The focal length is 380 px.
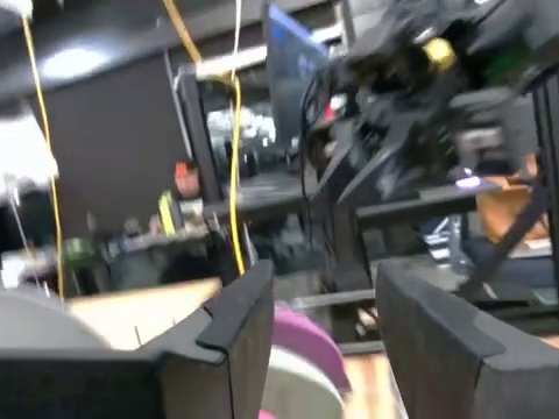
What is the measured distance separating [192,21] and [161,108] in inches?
29.64

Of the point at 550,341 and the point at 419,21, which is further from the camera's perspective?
the point at 550,341

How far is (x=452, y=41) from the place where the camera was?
30.7cm

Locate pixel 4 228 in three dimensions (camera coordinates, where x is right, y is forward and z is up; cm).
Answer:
(-232.9, 316.5, -16.2)

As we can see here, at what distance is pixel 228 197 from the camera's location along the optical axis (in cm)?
108.5

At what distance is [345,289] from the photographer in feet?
2.141

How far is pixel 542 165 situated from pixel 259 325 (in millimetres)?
638

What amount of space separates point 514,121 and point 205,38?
3268mm

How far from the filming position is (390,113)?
1.001ft

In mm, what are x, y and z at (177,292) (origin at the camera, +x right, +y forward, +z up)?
(-344, 1268, -281)

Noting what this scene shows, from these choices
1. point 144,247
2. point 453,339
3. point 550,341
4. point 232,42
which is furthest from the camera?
point 232,42

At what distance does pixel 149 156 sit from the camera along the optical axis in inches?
123.30

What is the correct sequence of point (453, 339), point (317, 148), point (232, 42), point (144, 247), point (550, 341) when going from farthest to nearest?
point (232, 42) → point (144, 247) → point (550, 341) → point (317, 148) → point (453, 339)

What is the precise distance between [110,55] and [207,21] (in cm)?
86.8

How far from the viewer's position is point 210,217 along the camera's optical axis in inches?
41.07

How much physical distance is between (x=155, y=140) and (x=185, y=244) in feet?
5.117

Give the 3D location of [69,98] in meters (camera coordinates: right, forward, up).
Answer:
(-1.760, 3.149, 0.932)

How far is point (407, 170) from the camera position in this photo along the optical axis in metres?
0.282

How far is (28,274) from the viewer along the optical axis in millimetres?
2137

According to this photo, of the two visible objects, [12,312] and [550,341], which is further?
[550,341]

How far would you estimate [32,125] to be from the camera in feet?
10.374

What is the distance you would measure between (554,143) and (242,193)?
71.0 centimetres
